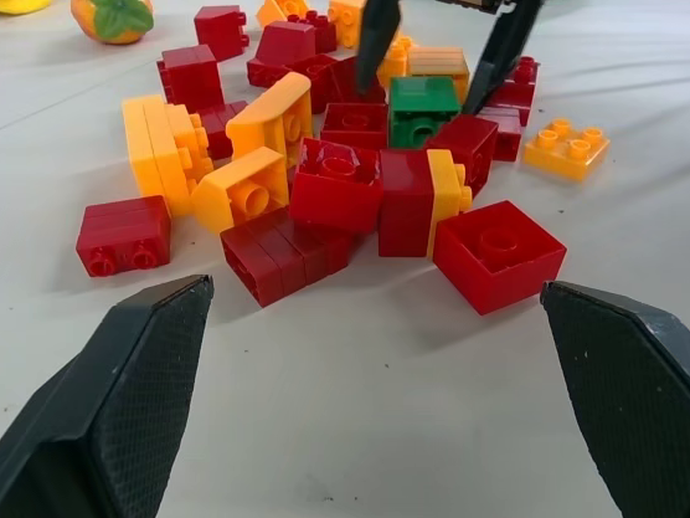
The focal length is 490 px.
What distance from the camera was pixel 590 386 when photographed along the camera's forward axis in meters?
0.085

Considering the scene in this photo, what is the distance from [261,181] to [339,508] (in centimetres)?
12.0

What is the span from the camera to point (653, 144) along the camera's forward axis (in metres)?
0.248

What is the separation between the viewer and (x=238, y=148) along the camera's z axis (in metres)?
0.214

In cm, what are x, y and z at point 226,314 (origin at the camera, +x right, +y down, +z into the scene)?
(-4.1, 1.9, 16.9)

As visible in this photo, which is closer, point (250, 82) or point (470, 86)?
point (470, 86)

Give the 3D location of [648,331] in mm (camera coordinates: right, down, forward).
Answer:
(45, 11, 72)

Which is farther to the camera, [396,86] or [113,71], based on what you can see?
[113,71]

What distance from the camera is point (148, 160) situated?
191 mm

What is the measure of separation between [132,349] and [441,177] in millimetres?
133

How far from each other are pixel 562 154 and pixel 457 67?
72mm

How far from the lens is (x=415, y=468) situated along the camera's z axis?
12.6cm

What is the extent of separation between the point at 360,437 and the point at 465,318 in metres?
0.057

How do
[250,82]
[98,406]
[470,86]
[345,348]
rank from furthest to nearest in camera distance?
[250,82]
[470,86]
[345,348]
[98,406]

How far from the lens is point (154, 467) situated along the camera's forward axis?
0.071 m

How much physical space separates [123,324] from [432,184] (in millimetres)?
124

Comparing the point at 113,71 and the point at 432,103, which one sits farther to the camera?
the point at 113,71

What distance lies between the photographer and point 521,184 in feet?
0.735

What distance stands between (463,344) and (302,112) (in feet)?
0.440

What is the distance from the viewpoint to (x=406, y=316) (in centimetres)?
16.7

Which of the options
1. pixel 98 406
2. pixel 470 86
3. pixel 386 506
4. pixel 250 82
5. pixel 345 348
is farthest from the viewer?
pixel 250 82

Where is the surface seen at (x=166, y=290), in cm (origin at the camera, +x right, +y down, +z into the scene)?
(-3.2, 0.6, 8.7)

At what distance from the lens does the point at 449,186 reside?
17.1 centimetres
